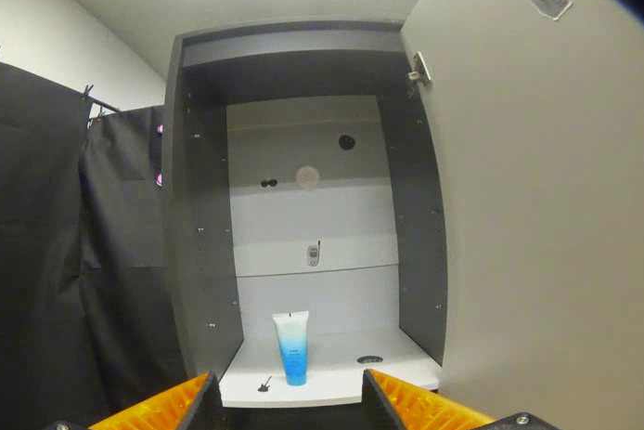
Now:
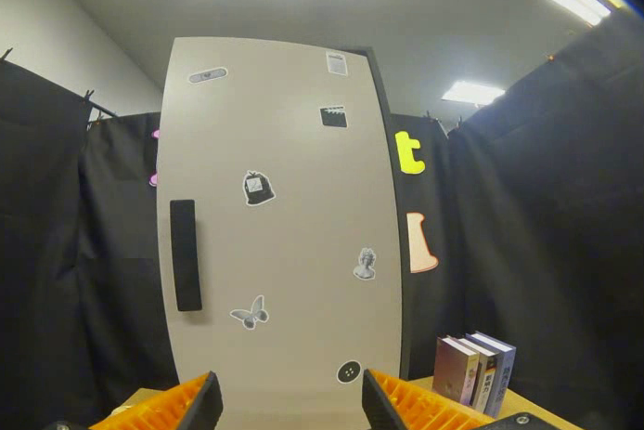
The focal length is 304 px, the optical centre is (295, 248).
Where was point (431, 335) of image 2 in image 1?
hidden
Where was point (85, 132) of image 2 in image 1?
[85, 130]
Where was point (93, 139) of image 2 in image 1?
[94, 138]
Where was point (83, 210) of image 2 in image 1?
[85, 214]
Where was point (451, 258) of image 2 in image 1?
hidden
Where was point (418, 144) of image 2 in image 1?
hidden
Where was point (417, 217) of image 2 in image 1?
hidden
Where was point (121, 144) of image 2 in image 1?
[124, 141]
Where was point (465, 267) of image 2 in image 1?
hidden
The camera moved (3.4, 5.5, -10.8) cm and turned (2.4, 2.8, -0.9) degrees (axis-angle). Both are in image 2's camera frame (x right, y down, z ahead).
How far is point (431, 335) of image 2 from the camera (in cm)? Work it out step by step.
Same point in image 1: hidden, so can't triangulate
Depth by eye ≈ 128.8 cm
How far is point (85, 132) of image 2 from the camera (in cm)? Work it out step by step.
Same point in image 1: (85, 130)
Lens distortion: too large to triangulate
Depth by eye ≈ 106.7 cm
